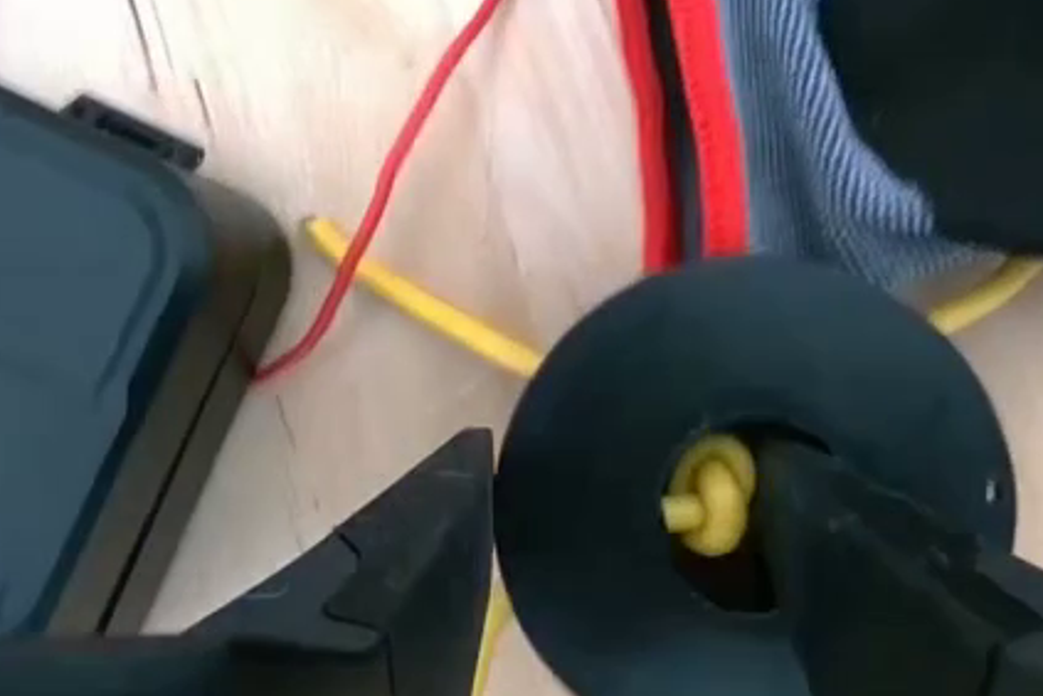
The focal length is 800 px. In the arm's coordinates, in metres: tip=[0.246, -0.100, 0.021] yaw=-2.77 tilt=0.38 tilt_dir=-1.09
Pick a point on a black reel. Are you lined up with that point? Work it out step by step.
Black reel: at (753, 497)
Going straight down, the gripper lands at: (633, 466)
Offset right in the image ≈ 0.015 m
Offset up in the image ≈ -0.003 m
Image right, in the arm's axes = (cos(yaw), sin(yaw)) = (cos(-2.77), sin(-2.77)) = (-0.932, -0.363)
Image up, in the arm's axes = (-sin(yaw), cos(yaw)) = (0.363, -0.932)
Move = offset right × image right + offset up × image up = 0.015 × (-0.932, -0.363) + (-0.003) × (0.363, -0.932) = (-0.015, -0.003) m
Goal = tip + move = (0.246, -0.100) + (-0.015, -0.003) = (0.231, -0.103) m
Length of the move = √((-0.015)² + (-0.003)²) = 0.015 m
Lined up (within 0.02 m)? 0.015 < 0.02, so yes
